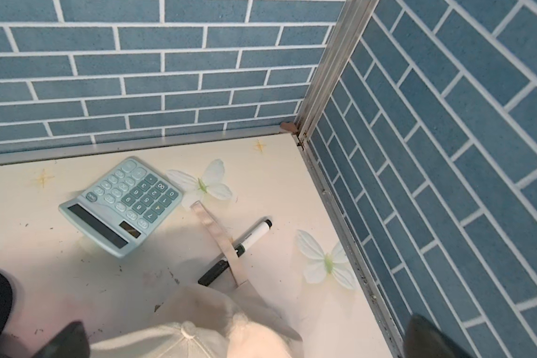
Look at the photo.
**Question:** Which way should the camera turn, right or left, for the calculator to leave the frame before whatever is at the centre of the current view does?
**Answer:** right

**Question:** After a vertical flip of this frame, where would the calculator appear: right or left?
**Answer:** left

